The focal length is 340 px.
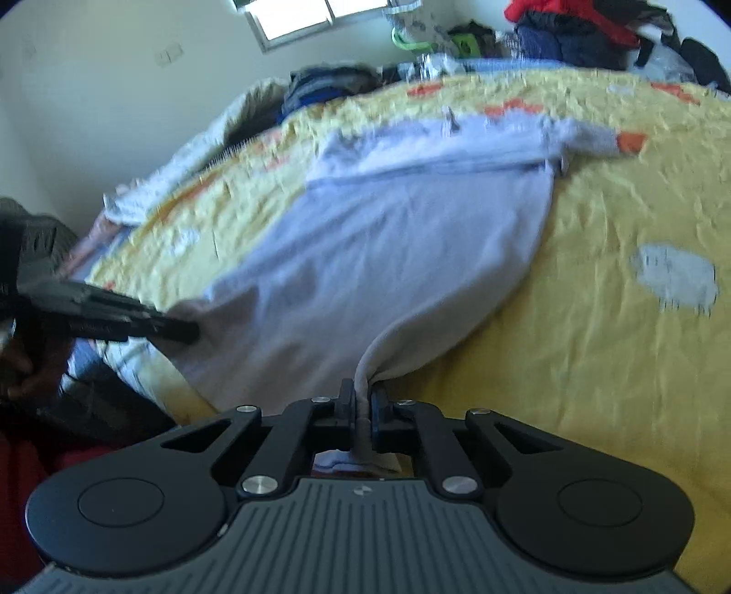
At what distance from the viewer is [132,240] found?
68.1 centimetres

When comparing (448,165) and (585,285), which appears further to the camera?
(448,165)

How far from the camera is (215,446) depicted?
0.066 m

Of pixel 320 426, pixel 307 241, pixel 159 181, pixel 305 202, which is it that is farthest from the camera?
pixel 159 181

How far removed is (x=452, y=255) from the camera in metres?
0.236

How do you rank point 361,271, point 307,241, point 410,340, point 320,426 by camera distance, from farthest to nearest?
point 307,241
point 361,271
point 410,340
point 320,426

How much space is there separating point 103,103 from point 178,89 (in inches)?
21.06

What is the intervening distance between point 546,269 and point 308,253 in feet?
0.656

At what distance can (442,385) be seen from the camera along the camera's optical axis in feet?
0.556

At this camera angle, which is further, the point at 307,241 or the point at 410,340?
the point at 307,241

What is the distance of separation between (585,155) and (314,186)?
1.080ft

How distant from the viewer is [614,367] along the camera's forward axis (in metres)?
0.139

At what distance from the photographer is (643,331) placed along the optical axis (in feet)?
0.465

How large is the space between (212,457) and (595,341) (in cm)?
18.4

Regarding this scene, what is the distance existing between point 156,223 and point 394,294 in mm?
725

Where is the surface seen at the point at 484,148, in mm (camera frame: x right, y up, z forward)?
(143, 180, 344)

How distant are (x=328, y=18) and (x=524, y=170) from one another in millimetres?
2415

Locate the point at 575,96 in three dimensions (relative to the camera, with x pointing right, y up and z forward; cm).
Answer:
(37.1, 36.0, 41.6)

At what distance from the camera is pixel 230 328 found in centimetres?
26.7

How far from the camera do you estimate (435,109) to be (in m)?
0.520

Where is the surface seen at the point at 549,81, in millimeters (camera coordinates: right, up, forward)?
(393, 467, 513)

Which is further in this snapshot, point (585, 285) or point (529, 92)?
point (529, 92)

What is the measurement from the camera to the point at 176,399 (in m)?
0.237
